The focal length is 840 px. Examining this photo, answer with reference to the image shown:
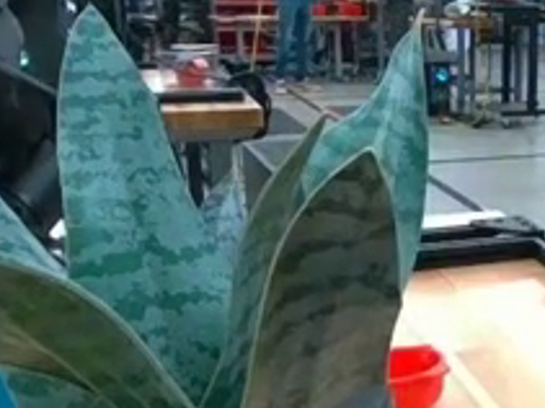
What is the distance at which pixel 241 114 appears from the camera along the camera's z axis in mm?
1852

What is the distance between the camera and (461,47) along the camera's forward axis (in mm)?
5475

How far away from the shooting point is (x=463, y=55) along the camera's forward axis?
5.461m

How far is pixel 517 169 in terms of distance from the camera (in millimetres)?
4520

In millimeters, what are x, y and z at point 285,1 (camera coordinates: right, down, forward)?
(107, -1127, 4930)

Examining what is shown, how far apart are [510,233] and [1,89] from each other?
0.476 m

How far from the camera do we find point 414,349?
0.516 m

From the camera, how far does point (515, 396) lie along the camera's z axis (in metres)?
0.508

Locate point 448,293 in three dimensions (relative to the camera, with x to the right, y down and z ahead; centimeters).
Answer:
(15.0, 7.5, 70.0)

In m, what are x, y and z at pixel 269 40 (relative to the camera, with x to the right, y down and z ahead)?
(0.022, -0.929, 5.036)

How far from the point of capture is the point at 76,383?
0.552 ft

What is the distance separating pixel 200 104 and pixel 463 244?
115.7 cm

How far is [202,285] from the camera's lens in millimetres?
202

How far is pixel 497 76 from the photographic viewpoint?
218.62 inches
